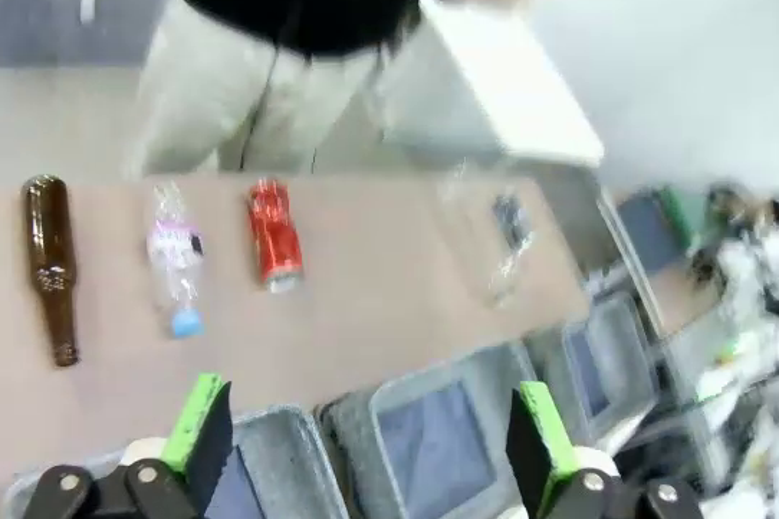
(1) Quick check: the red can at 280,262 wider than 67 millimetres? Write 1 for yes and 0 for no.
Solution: 0
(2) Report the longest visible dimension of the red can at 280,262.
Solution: 140 millimetres
